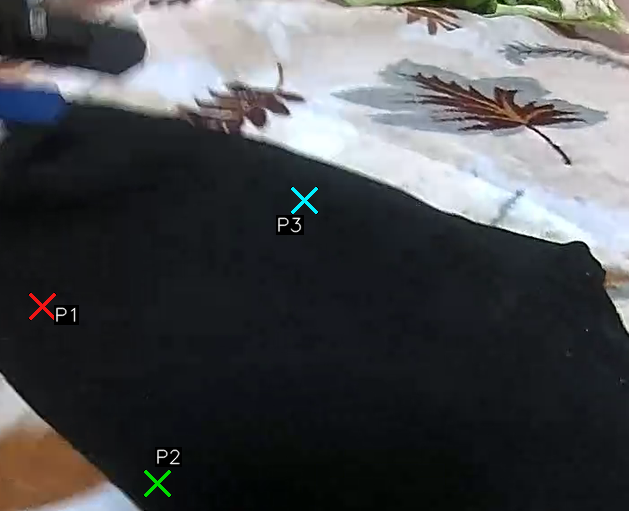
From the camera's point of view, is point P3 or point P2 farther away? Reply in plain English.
Point P3 is further away.
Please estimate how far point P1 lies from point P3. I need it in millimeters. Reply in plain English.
Looks like 99 mm.
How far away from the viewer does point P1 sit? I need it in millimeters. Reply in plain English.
Approximately 174 mm.
